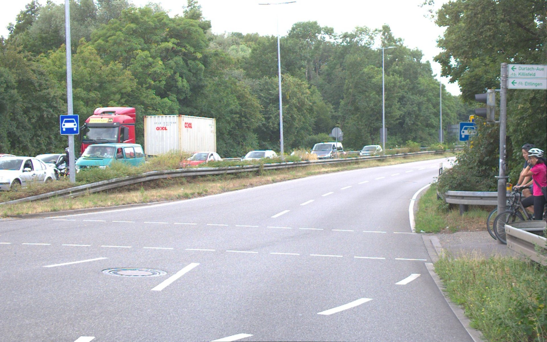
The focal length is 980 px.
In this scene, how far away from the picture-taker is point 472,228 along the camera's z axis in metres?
21.8

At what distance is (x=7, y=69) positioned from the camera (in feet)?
193

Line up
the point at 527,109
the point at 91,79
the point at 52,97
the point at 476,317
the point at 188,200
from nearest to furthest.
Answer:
the point at 476,317
the point at 527,109
the point at 188,200
the point at 52,97
the point at 91,79

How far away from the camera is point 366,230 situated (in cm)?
2149

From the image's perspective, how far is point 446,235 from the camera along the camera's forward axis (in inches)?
833

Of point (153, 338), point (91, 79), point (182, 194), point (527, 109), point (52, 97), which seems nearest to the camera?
point (153, 338)

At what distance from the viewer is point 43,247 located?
15999 millimetres

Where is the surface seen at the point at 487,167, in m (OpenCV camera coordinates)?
(5.97, -0.01, 27.04)

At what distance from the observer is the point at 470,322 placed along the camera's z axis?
9578mm

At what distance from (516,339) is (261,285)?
15.2 feet

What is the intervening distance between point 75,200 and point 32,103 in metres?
37.0

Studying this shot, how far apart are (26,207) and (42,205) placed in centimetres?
64

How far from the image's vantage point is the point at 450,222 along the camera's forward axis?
22.5 metres

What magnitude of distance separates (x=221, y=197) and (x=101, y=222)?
38.0ft

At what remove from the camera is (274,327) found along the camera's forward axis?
29.6ft

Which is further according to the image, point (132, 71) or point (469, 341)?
point (132, 71)

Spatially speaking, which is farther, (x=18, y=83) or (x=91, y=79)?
(x=91, y=79)

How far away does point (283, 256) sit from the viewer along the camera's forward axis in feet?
51.8

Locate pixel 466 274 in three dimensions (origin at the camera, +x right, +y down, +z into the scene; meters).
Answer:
(2.31, 1.26, 11.59)

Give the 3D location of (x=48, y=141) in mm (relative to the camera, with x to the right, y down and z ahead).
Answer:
(-14715, -1697, 64403)

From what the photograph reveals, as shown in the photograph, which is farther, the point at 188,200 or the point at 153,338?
the point at 188,200

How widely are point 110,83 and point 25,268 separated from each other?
65.1m

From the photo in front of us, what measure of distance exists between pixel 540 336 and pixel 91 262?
763cm
